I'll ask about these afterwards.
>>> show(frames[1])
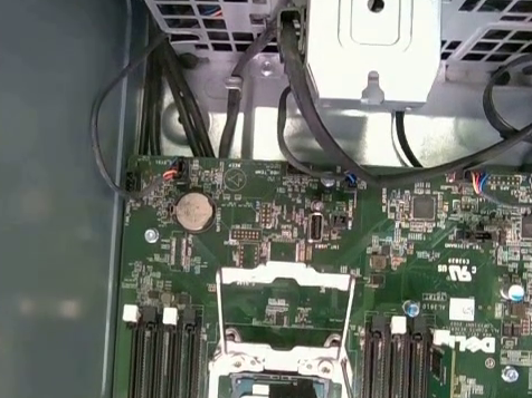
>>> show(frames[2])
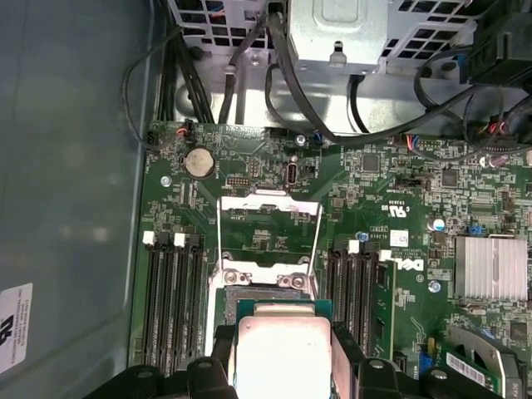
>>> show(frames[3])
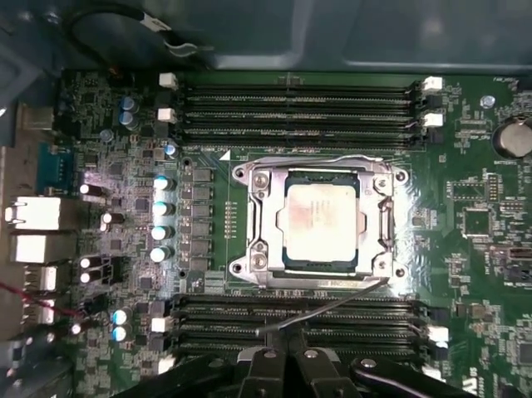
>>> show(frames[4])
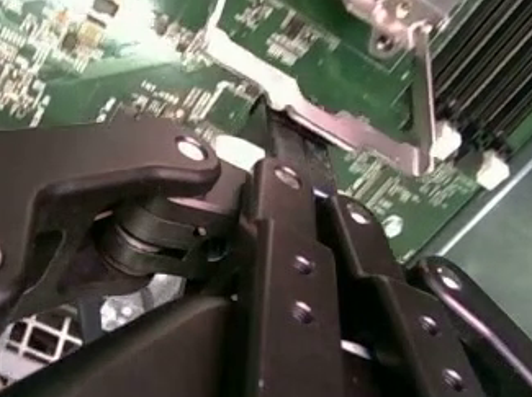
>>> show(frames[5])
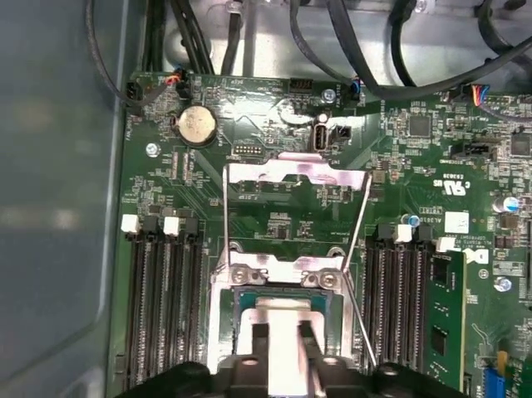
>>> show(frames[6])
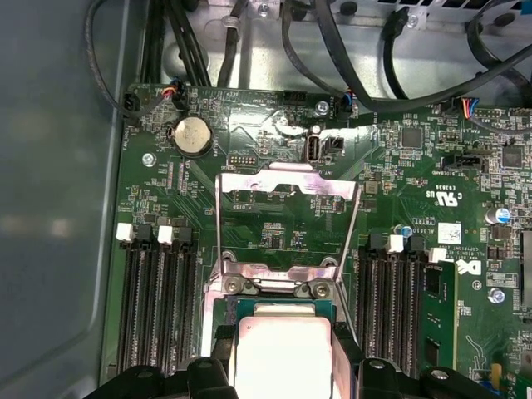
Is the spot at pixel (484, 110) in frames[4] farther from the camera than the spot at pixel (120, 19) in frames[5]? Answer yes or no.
yes
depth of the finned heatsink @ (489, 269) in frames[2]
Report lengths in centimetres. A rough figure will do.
22 cm
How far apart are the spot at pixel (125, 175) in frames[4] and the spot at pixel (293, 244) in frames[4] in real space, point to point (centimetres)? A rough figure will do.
3 cm
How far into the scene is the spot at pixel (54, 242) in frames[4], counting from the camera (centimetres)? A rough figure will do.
10 cm
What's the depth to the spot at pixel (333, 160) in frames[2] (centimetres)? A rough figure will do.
24 cm
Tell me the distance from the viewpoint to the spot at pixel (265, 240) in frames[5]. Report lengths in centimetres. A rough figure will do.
18 cm
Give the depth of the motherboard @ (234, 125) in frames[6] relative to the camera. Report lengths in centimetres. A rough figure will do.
18 cm
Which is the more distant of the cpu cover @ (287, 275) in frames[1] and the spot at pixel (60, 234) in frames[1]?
the cpu cover @ (287, 275) in frames[1]
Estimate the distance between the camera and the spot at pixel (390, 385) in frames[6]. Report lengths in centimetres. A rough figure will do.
9 cm
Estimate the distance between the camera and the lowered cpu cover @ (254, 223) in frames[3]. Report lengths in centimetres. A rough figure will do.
19 cm
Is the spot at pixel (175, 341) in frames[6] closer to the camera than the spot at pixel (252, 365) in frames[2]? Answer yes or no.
no
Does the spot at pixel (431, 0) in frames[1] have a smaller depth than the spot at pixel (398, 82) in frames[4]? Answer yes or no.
yes
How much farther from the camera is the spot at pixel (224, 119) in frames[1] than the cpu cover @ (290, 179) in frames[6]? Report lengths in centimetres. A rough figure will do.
13 cm
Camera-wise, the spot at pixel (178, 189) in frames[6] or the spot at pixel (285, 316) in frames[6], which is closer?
the spot at pixel (285, 316) in frames[6]
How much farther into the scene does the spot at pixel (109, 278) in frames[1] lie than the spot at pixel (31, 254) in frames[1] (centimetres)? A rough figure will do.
7 cm
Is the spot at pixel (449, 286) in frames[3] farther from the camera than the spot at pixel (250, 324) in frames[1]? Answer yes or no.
no
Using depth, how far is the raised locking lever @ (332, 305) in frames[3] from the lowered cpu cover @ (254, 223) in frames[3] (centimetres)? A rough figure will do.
6 cm
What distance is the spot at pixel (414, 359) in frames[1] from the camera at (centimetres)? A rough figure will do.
23 cm
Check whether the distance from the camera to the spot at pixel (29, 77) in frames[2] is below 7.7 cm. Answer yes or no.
no
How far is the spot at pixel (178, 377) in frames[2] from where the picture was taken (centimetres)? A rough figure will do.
11 cm
